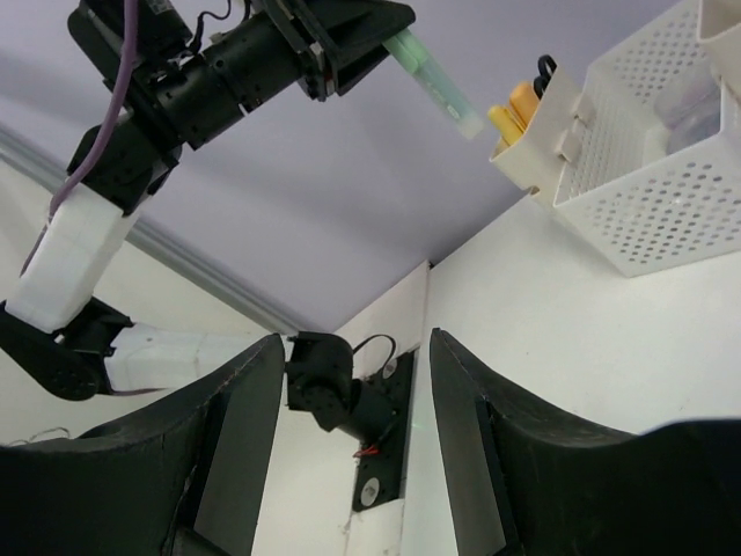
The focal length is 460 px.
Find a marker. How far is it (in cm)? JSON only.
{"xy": [434, 75], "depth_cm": 36.6}
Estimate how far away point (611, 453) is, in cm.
4.1
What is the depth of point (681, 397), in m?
0.294
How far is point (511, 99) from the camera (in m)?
0.385
